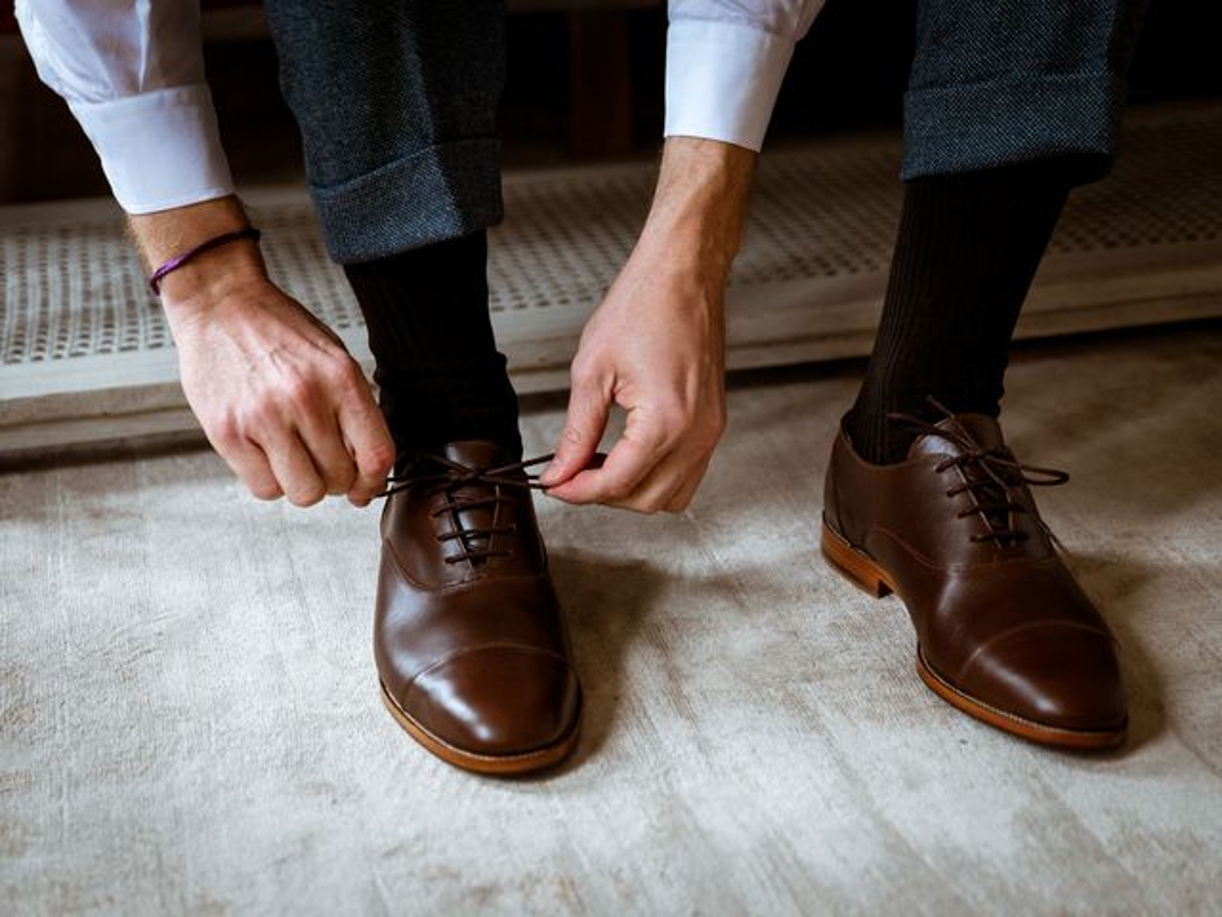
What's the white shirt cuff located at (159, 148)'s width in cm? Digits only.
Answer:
9.7
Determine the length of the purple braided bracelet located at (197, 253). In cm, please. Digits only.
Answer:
6.4
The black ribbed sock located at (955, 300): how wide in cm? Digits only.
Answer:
7.6
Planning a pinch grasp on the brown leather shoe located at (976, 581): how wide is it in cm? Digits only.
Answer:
11.9
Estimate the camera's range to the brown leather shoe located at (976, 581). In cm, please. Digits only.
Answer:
115.6
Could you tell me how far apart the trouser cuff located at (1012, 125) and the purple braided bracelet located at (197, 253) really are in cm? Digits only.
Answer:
45.6
